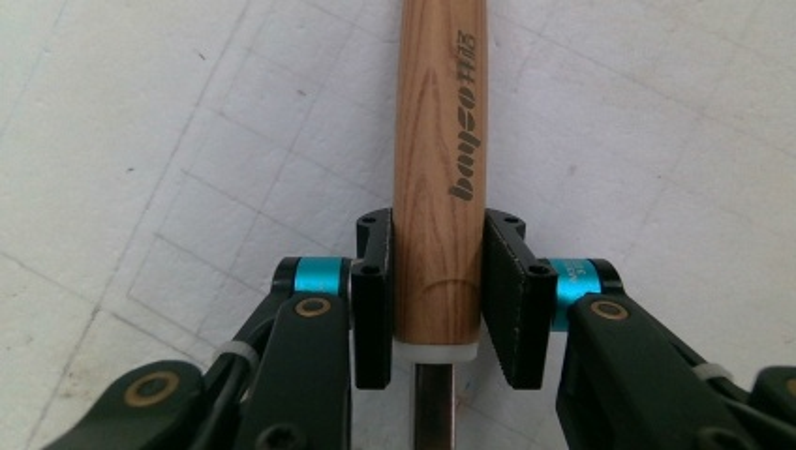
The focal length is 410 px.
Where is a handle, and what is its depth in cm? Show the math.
Location: (438, 141)
Opposite edges: (394, 170), (484, 173)
Size in the image = sqrt((484 - 394)^2 + (173 - 170)^2) = 90 px
Physical size ≈ 1.8 cm
Distance from the camera = focal length * physical size / size in the image = 410 * 1.8 / 90 = 8.2 cm
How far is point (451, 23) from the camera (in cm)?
8.1
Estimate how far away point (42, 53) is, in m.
0.117
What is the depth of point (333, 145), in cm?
11.2
